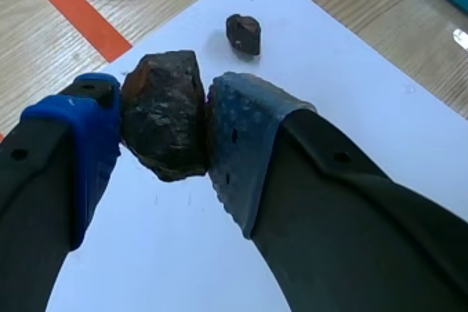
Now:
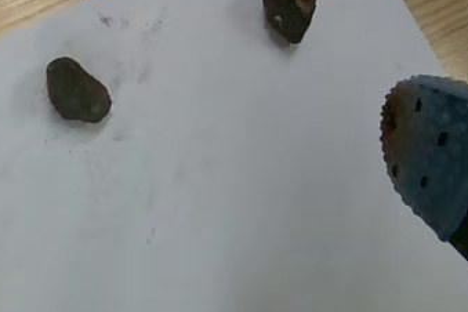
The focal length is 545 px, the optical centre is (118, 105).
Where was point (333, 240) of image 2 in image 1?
hidden
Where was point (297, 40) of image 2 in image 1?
[256, 53]
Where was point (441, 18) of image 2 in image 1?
[357, 16]
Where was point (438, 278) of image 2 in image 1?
[416, 186]
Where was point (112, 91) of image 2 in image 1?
hidden
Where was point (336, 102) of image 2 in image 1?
[298, 86]
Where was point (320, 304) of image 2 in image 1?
hidden
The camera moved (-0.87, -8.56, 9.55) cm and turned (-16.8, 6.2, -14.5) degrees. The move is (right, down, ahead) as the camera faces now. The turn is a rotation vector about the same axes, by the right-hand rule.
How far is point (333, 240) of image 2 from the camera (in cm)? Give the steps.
Match in image 1: hidden, so can't triangulate
Depth ≈ 23.1 cm
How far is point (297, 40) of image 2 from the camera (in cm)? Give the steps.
Match in image 1: (256, 53)
Lens distortion: small
Without the rotation = (256, 53) rotated by (16.8, -6.2, 14.5) degrees = (231, -81)
Shift in y = -81 − 40 = -121 px
Pixels from centre = -81 − 105 = -186 px
Depth = (focal length × move down − pixels from centre × move ahead) ÷ shift = (545 × (-8.56) − (-186) × 9.55) ÷ (-121) = (-4665.2 − (-1776.3)) ÷ (-121) = -2888.9 ÷ (-121) = 23.9 cm
